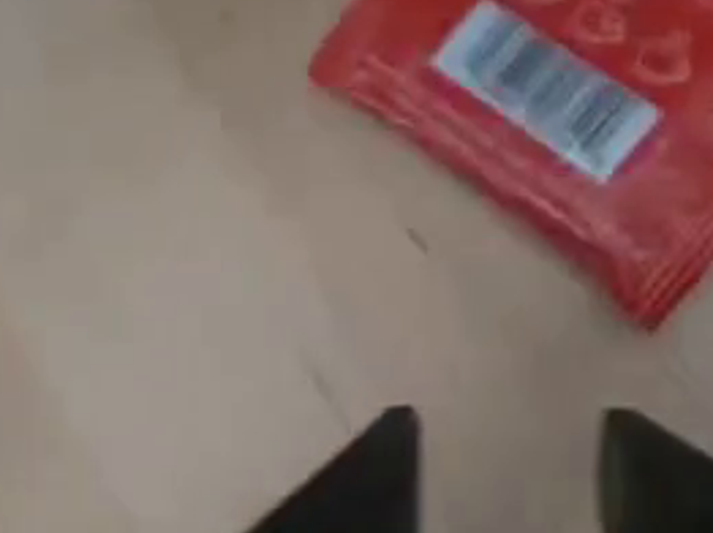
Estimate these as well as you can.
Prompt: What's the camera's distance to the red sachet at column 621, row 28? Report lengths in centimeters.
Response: The depth is 11.9 cm.

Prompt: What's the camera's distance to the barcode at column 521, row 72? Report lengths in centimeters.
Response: The depth is 12.1 cm.

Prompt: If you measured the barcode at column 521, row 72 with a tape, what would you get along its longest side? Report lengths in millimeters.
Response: Around 30 mm long.

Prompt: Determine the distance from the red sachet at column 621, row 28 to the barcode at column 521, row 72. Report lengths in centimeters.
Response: Around 1.5 cm, point to point.

